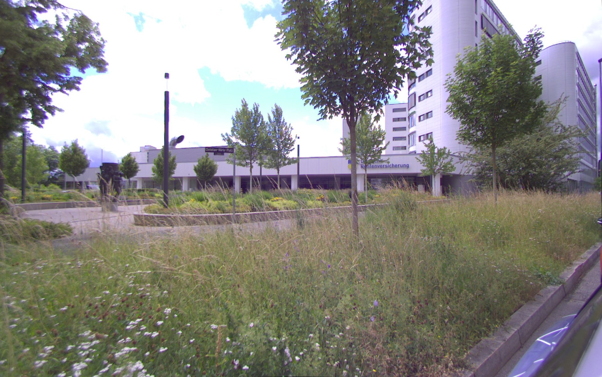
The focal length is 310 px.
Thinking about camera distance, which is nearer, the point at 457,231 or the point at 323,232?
the point at 457,231

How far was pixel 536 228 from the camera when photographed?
719cm

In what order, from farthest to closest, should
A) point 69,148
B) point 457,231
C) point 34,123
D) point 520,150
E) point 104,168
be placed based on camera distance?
point 69,148 → point 104,168 → point 520,150 → point 34,123 → point 457,231

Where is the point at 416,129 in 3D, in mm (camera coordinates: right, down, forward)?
(20433, -9099, 53004)

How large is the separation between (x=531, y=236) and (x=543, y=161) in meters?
14.4

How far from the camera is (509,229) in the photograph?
269 inches

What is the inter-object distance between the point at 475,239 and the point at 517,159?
1487 cm

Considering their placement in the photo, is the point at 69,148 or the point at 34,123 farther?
the point at 69,148

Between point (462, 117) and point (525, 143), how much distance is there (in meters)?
8.22

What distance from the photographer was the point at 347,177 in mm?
56128

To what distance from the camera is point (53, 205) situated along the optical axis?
23892mm

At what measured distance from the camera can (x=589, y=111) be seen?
76.9 meters

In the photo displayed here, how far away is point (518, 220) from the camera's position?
7.26 metres

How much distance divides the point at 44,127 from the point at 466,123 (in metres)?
15.9

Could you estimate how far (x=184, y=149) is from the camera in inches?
2466

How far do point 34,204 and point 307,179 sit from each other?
136ft

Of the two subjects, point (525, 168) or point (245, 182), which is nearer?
point (525, 168)

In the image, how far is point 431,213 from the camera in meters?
7.60

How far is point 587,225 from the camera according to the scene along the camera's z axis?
826 cm

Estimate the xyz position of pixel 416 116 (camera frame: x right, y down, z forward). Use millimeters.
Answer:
(20418, -11166, 53084)

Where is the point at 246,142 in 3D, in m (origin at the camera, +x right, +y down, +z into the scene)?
(-3.27, -2.68, 20.33)

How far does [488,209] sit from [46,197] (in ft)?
98.3

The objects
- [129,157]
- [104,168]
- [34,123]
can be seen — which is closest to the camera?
[34,123]
